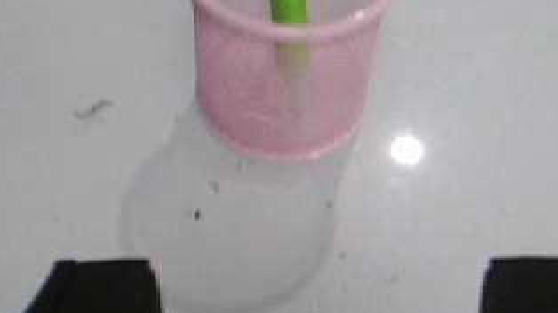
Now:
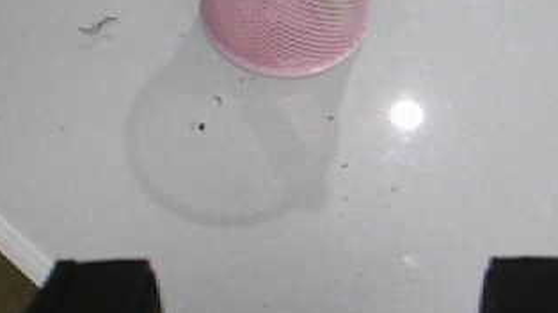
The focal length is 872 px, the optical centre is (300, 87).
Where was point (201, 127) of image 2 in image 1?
[197, 215]
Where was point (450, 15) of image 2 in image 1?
[449, 97]
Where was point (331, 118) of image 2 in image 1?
[328, 205]
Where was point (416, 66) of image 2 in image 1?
[415, 151]
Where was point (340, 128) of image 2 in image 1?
[337, 217]
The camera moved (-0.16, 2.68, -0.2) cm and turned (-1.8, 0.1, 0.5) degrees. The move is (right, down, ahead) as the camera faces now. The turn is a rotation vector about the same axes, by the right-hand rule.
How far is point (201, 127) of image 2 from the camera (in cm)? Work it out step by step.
Match in image 1: (197, 215)
Lens distortion: small
Corrected for the turn = (197, 215) rotated by (1.8, -0.1, -0.5) degrees = (197, 188)
Parallax in y = 188 - 127 = 61 px
Pixels from centre = 188 - 87 = 101 px
Depth = (focal length × move down - pixels from centre × move ahead) / parallax = (872 × 2.68 - 101 × (-0.2)) / 61 = (2336.96 - (-20.2)) / 61 = 2357.16 / 61 = 38.6 cm
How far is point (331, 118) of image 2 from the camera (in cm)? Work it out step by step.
Match in image 1: (328, 205)
Lens distortion: small
Corrected for the turn = (328, 205) rotated by (1.8, -0.1, -0.5) degrees = (327, 177)
Parallax in y = 177 - 118 = 59 px
Pixels from centre = 177 - 87 = 90 px
Depth = (focal length × move down - pixels from centre × move ahead) / parallax = (872 × 2.68 - 90 × (-0.2)) / 59 = (2336.96 - (-18)) / 59 = 2354.96 / 59 = 39.9 cm
